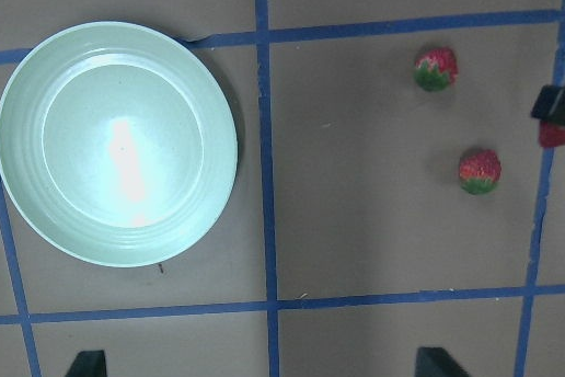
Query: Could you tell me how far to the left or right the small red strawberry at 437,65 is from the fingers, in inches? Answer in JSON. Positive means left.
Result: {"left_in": -5.7}
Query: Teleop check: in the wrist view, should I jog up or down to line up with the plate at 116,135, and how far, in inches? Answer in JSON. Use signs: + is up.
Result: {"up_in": 2.5}
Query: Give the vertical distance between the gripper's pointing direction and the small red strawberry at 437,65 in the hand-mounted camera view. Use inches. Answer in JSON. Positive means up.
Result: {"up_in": 4.5}
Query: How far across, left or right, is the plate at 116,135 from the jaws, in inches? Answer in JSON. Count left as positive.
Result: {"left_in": 4.2}
